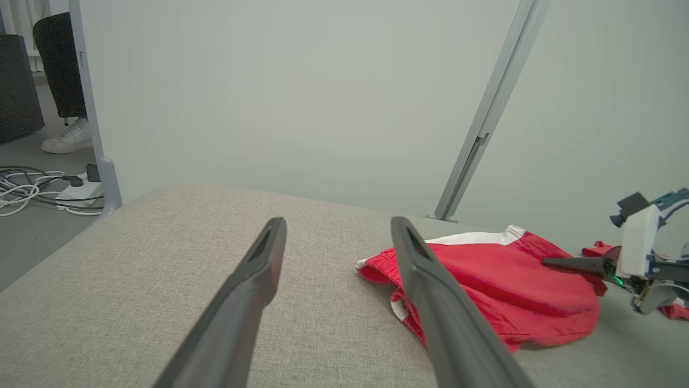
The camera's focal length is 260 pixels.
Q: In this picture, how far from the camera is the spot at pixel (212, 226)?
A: about 33.7 cm
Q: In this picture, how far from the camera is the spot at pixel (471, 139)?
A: about 70.5 cm
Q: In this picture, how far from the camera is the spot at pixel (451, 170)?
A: about 74.3 cm
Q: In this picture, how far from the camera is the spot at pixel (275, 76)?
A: about 62.4 cm
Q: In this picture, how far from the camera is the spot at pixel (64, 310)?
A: about 20.7 cm
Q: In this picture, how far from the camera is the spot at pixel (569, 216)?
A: about 81.6 cm
